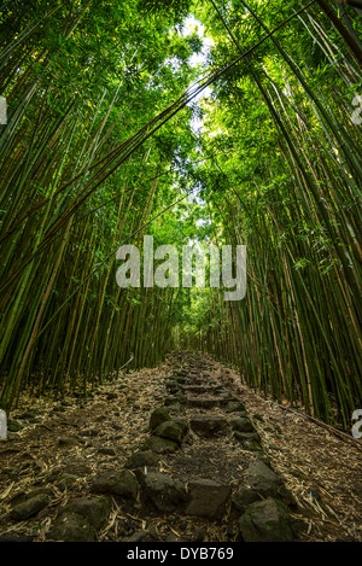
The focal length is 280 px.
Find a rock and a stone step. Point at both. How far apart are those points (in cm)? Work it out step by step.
Rock: at (266, 523), depth ≈ 194.6 cm
Stone step: at (184, 494), depth ≈ 236.0 cm
Difference across the image ≈ 56.9 cm
Depth difference = 236.0 − 194.6 = 41.4 cm
Straight-line distance = √(difference across the image² + depth difference²) = √(56.9² + 41.4²) = 70.4 cm
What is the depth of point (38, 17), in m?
3.075
